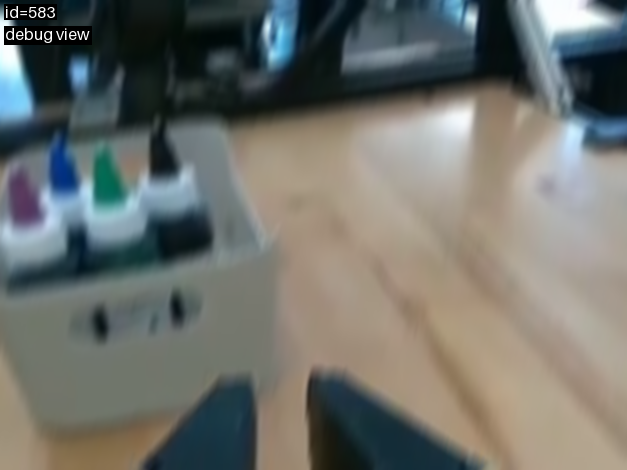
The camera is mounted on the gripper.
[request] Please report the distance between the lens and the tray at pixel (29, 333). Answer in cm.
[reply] Looking through the camera, the tray at pixel (29, 333) is about 28.8 centimetres away.
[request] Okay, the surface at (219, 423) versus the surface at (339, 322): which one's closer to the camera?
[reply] In the depth comparison of the surface at (219, 423) and the surface at (339, 322), the closer one is the surface at (219, 423).
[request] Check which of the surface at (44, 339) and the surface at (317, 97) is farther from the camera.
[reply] Comparing how far the surface at (44, 339) and the surface at (317, 97) are from the camera, the farther is the surface at (317, 97).
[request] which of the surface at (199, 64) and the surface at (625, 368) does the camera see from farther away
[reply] Comparing how far the surface at (199, 64) and the surface at (625, 368) are from the camera, the farther is the surface at (199, 64).
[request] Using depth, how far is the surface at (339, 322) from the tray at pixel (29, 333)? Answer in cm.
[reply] A straight line from the surface at (339, 322) to the tray at pixel (29, 333) would be 17.3 centimetres long.
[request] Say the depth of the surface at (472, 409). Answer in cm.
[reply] The surface at (472, 409) appears at a camera distance of 32.9 centimetres.
